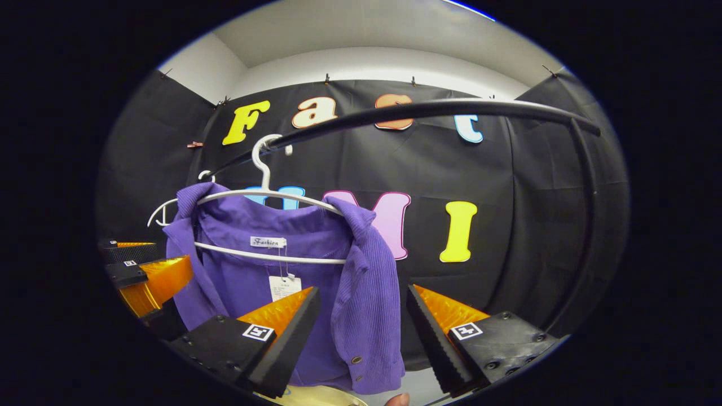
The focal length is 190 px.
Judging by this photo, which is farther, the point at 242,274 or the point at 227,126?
the point at 227,126

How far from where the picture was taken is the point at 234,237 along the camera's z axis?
0.218 metres

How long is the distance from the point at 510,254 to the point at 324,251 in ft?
3.082

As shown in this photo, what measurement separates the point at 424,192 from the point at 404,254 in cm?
30.1

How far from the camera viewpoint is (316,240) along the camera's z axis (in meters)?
0.250

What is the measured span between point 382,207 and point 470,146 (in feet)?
1.838

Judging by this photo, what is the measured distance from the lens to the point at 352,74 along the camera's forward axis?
2.679ft

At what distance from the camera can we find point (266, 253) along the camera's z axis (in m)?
0.229

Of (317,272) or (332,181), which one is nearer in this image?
(317,272)

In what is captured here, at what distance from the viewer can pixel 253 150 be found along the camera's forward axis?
0.712 ft

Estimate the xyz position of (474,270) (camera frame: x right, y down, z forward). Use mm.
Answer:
(527, 334, 681)

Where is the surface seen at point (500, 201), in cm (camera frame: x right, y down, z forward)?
(68.1, -3.3, 70.0)

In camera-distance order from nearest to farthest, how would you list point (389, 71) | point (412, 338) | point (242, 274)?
point (242, 274) < point (412, 338) < point (389, 71)

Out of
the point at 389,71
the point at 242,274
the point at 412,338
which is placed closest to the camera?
the point at 242,274

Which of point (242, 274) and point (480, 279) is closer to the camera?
point (242, 274)

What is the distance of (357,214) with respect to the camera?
0.733ft

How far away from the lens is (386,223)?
0.702 meters

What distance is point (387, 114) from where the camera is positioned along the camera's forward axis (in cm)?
14.4

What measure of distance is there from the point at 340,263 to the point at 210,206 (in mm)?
223

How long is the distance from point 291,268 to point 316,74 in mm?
1251

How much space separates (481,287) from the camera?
675 millimetres

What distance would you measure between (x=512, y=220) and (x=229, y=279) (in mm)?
1097

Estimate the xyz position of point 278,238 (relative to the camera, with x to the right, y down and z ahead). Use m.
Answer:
(-0.121, 0.051, 0.239)
